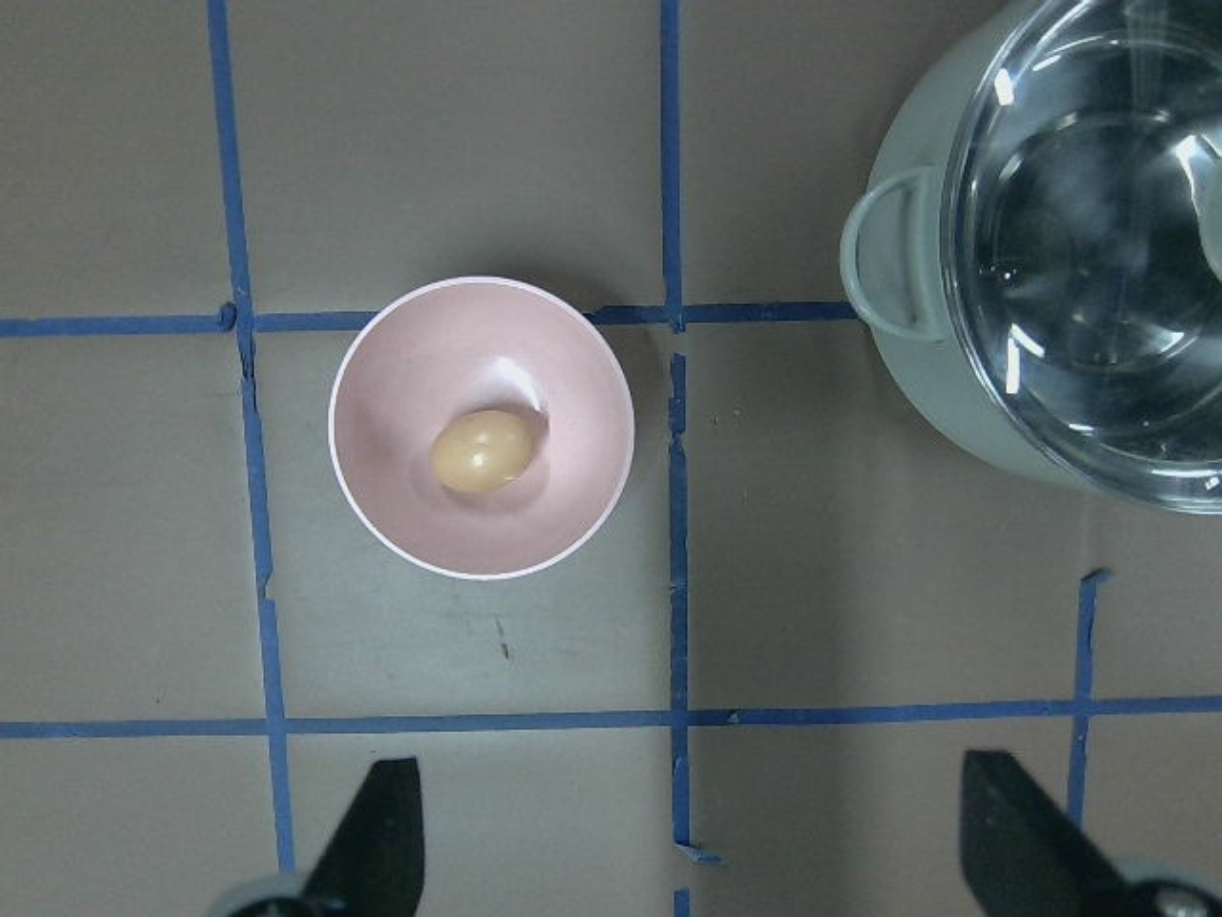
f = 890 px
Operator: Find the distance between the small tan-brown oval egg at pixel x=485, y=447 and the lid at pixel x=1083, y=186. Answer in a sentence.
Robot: I get 32.7 cm.
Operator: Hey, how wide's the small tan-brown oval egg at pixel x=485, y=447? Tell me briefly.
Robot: About 5.4 cm, judging by the image.
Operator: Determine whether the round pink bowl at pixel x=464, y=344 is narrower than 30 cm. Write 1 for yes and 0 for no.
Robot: 1
